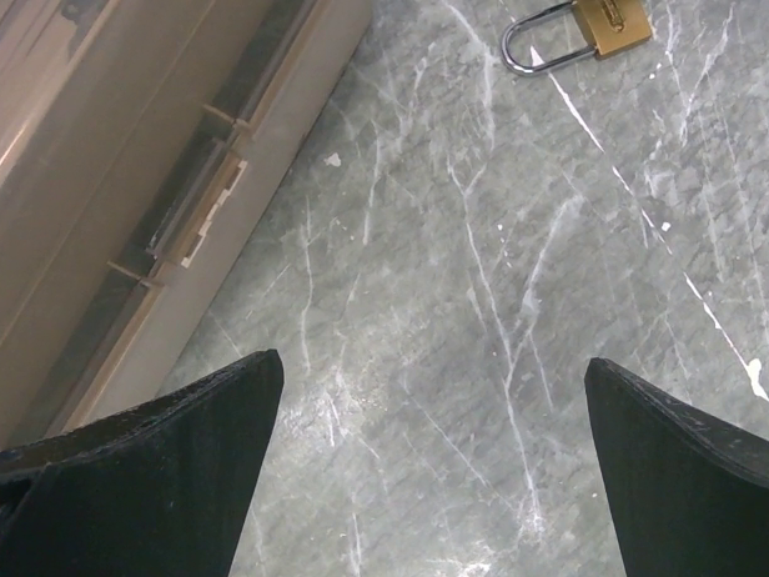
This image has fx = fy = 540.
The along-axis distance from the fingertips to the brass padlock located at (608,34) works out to 34.7 cm.
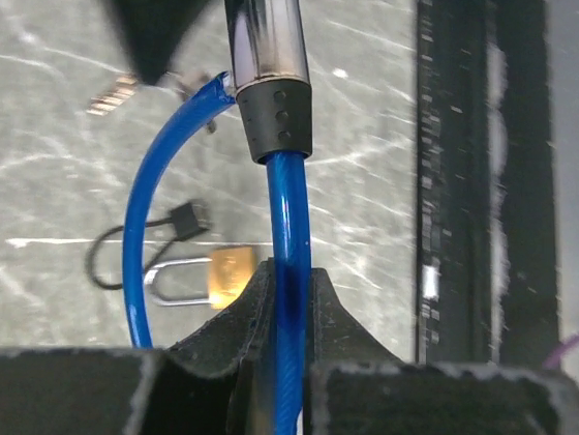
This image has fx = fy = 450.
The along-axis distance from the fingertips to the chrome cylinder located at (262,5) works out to 4.0 cm.
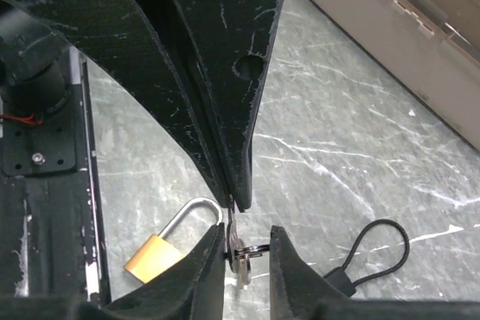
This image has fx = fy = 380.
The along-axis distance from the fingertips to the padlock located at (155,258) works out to 10.6 cm.
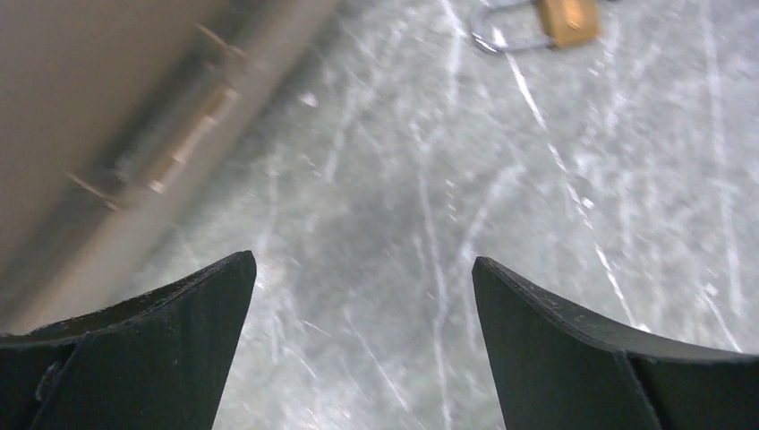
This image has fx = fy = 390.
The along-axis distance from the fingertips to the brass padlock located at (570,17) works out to 27.3 cm.
